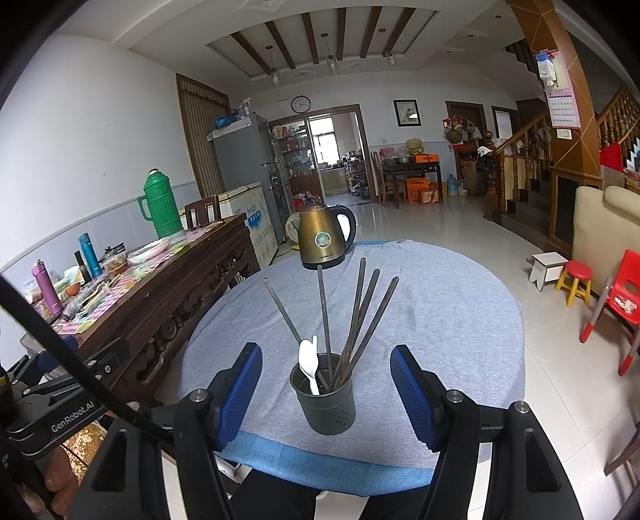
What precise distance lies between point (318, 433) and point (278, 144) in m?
5.304

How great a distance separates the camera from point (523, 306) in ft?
1.457

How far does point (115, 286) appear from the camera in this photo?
1.742ft

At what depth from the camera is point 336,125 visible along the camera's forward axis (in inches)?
175.98

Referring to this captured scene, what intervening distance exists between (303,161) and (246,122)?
2.160 metres

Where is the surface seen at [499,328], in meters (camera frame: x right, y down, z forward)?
(0.361, 0.098, 0.396)

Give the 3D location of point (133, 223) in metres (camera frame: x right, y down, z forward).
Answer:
(-1.511, -0.460, 1.487)

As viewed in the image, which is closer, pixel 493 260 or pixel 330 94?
pixel 493 260

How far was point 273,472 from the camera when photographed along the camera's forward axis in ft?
0.849

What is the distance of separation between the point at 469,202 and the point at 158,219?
452.6cm

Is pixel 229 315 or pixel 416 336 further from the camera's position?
pixel 229 315

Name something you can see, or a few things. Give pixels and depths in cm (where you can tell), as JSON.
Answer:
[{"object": "white spoon", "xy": [309, 362], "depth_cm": 30.9}, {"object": "brass kettle", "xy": [322, 240], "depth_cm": 81.4}, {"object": "dark grey utensil holder", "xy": [325, 402], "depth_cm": 26.8}, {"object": "round table", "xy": [440, 304], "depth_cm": 52.8}, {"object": "red chair", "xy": [618, 304]}]

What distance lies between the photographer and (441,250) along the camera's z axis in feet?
2.502

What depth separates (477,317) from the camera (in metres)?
0.451

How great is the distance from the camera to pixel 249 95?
395.0 centimetres

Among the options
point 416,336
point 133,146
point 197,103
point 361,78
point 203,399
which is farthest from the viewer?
point 361,78

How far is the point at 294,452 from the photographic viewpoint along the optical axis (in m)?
0.285

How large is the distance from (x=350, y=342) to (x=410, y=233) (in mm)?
2779
